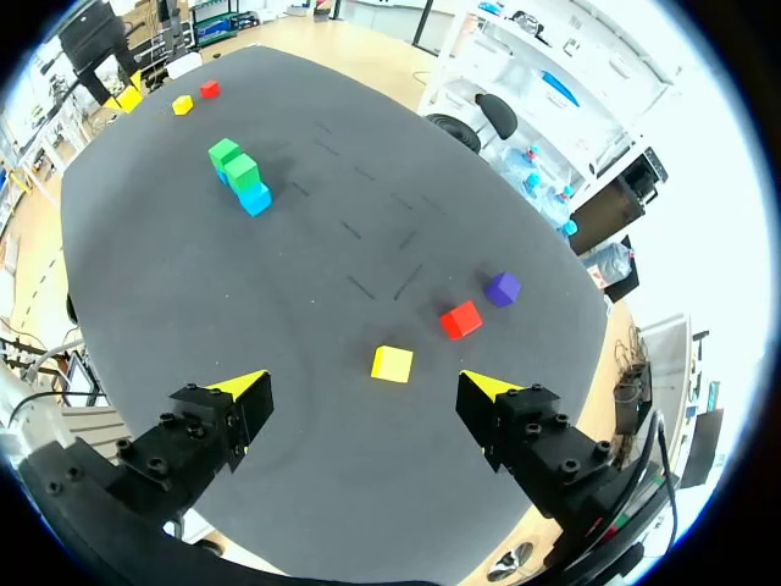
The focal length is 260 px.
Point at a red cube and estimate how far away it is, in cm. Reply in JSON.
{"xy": [460, 321], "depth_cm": 25.8}
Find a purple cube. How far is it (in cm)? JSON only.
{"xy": [500, 287], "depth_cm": 28.3}
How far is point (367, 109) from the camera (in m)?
0.396
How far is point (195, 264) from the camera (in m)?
0.251
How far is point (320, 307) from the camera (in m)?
0.266
